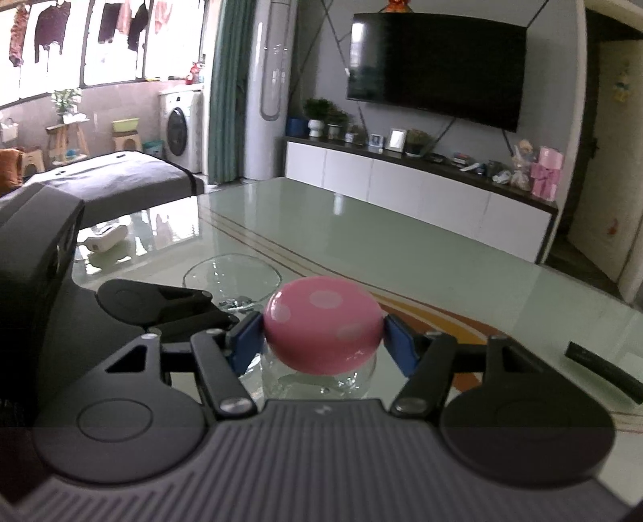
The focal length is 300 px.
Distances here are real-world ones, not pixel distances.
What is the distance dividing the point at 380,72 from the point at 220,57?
4.097 feet

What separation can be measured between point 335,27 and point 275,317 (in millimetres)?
2602

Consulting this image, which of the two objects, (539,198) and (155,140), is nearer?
(539,198)

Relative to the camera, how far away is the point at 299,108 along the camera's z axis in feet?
7.949

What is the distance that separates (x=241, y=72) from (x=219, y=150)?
691 mm

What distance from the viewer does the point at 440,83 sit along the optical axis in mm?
1596

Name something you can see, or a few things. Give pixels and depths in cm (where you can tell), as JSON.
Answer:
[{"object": "pale green glass table", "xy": [361, 233]}, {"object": "pink cap", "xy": [321, 321], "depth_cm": 12.4}]

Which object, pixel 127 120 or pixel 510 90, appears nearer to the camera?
pixel 510 90

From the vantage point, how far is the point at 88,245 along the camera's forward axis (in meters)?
0.403

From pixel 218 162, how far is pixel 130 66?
5.505 feet

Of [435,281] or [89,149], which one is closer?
[435,281]

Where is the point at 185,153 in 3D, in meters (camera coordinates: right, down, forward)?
(-1.333, -0.943, 2.525)

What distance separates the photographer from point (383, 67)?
1785 mm

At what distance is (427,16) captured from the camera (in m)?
1.433

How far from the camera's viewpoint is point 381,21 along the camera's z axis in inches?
64.42

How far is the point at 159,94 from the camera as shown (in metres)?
2.623

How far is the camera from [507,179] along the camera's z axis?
59.77 inches

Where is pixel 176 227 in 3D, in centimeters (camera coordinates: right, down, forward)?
(-30.2, -5.0, 55.6)
